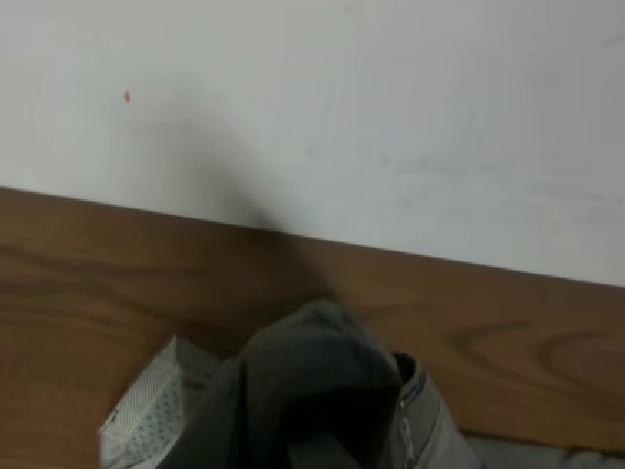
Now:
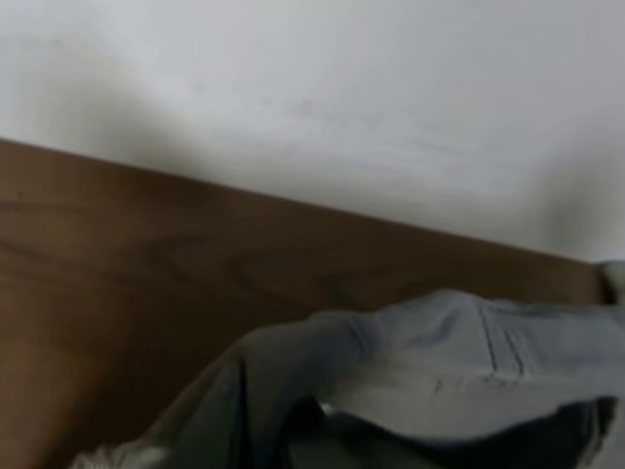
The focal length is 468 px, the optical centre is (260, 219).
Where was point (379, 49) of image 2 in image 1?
[495, 104]
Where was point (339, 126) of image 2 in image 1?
[455, 182]
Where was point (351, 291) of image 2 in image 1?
[480, 354]
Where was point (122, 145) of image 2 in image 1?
[240, 211]
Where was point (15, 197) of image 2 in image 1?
[147, 262]
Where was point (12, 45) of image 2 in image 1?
[147, 130]
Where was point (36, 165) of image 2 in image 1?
[164, 233]
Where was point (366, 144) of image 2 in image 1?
[486, 198]
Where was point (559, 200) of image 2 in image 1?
out of view
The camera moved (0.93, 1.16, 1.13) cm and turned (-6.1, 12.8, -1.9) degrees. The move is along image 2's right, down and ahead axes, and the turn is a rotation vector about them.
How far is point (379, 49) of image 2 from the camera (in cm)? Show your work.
In image 1: (495, 104)
Lens distortion: small
Without the rotation = (495, 104) rotated by (6.1, -12.8, 1.9) degrees = (384, 67)
Disparity in y = 67 − 49 = 18 px
Pixels from centre = 67 − 219 = -152 px
Depth = (focal length × move down − pixels from centre × move ahead) / disparity = (468 × 1.16 − (-152) × 1.13) / 18 = (542.88 − (-171.76)) / 18 = 714.64 / 18 = 39.7 cm
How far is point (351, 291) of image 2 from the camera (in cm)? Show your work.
In image 1: (480, 354)
Lens distortion: small
Without the rotation = (480, 354) rotated by (6.1, -12.8, 1.9) degrees = (356, 299)
Disparity in y = 299 − 291 = 8 px, too small to triangulate
Estimated depth ≈ 53.3 cm
